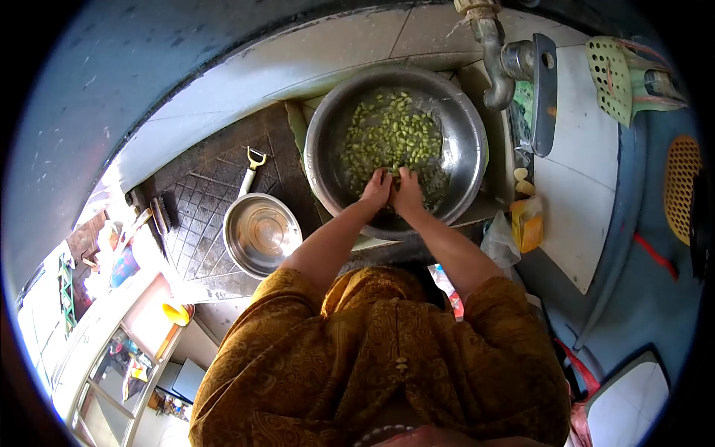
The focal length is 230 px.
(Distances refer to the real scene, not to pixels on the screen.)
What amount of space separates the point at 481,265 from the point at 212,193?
684mm

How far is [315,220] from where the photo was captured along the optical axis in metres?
0.563

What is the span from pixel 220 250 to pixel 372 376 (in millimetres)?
609

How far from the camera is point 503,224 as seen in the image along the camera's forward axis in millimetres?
479

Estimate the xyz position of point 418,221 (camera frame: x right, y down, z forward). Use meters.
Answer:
(0.118, -0.015, 0.447)

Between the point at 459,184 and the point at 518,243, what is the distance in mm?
215

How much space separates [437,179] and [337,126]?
27.8 centimetres

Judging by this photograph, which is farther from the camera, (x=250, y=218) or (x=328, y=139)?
(x=250, y=218)

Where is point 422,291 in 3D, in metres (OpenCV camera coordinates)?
(0.126, 0.125, 0.436)

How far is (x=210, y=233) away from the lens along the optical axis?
1.951 ft

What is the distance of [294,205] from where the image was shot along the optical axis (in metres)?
0.553

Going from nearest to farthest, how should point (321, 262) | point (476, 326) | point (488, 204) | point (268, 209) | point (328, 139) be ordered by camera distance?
point (476, 326), point (321, 262), point (328, 139), point (268, 209), point (488, 204)

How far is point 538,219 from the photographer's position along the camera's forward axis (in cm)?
41.9

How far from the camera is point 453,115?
1.449 ft

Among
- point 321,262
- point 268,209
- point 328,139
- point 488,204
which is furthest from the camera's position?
point 488,204

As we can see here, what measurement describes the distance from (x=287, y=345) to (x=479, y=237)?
51.5 centimetres

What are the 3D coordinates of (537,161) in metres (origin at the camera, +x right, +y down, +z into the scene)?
(0.445, -0.167, 0.430)

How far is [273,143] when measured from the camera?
1.687ft

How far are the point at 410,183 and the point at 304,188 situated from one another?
0.252 metres

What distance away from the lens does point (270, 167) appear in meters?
0.530

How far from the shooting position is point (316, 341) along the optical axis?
8.89 inches

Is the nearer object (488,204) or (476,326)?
(476,326)

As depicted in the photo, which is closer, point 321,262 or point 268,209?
point 321,262
